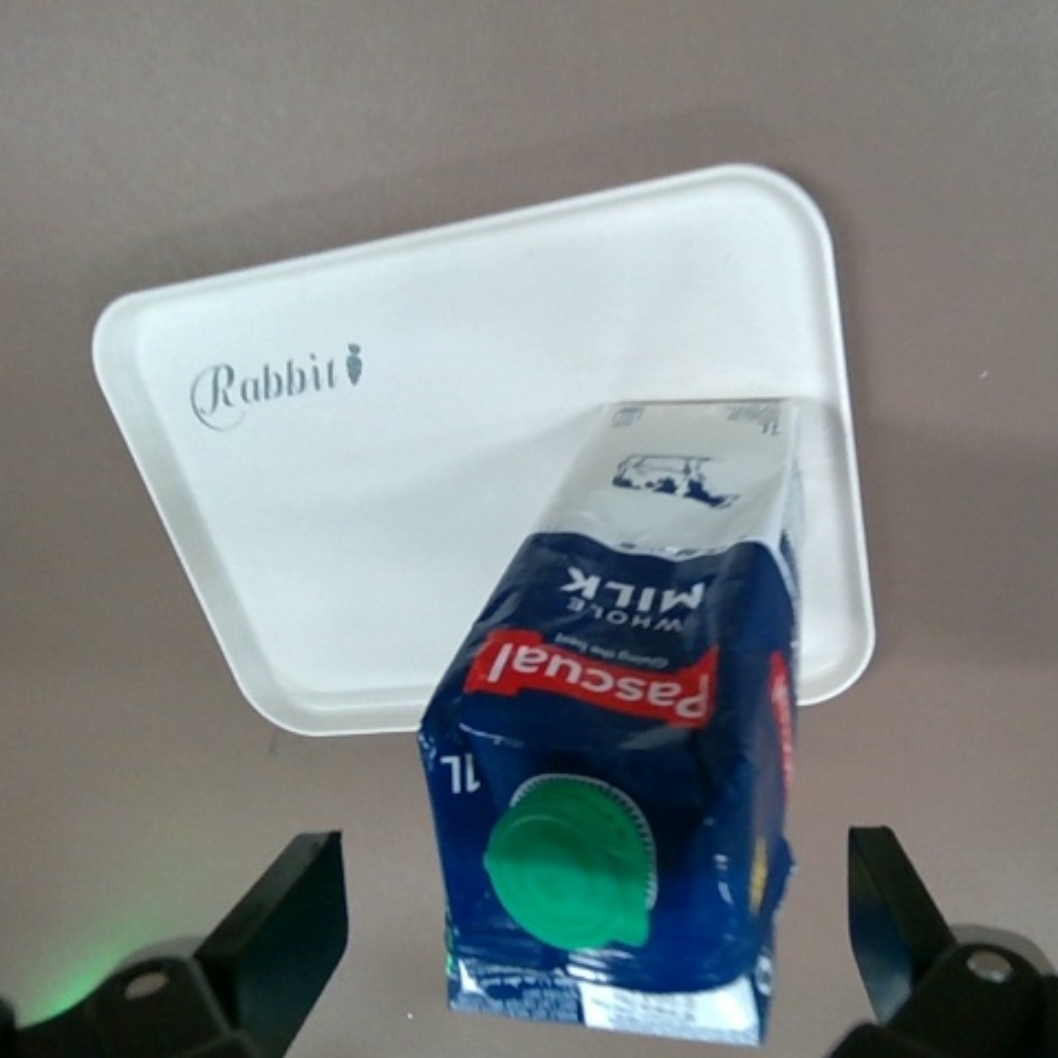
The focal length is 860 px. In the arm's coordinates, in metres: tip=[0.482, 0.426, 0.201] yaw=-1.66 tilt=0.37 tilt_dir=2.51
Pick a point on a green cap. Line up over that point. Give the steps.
Green cap: at (571, 869)
Going straight down, the gripper lands at: (597, 842)
Gap right in the image ≈ -0.002 m
Gap up in the image ≈ 0.006 m, ignoring height (the point only appears below the landing spot because of the viewpoint)
Image right, in the arm's axes = (cos(yaw), sin(yaw)) = (cos(-1.66), sin(-1.66)) = (-0.089, -0.996)
Image up, in the arm's axes = (-sin(yaw), cos(yaw)) = (0.996, -0.089)
Move = gap right · image right + gap up · image up = -0.002 · (-0.089, -0.996) + 0.006 · (0.996, -0.089) = (0.006, 0.001) m
New position = tip + move = (0.482, 0.426) + (0.006, 0.001) = (0.488, 0.427) m
Length of the move = √(0.006² + 0.001²) = 0.006 m
Lined up to begin with (within 0.02 m)? 0.006 < 0.02, so yes
